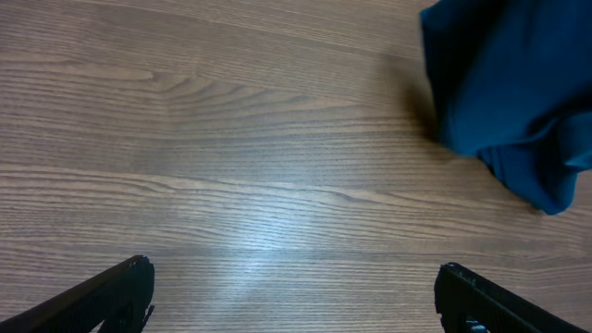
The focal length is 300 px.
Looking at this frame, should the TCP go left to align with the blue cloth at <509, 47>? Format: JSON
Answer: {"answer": false}
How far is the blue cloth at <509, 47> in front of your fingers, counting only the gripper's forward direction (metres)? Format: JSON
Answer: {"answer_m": 0.247}
